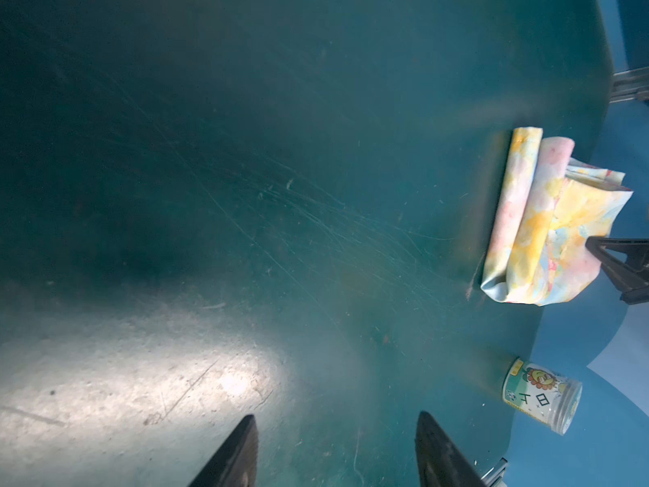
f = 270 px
camera range to the point at column 318, row 349: 18.5 cm
far object the point at column 43, row 61 vs the point at column 609, row 246: the point at column 609, row 246
nearer of the point at column 580, row 448 and the point at column 253, row 256: the point at column 253, row 256
larger camera distance the point at column 144, row 289 or the point at column 387, row 39: the point at column 387, row 39
range the point at column 580, row 448 to the point at column 43, row 61: 78.5 cm
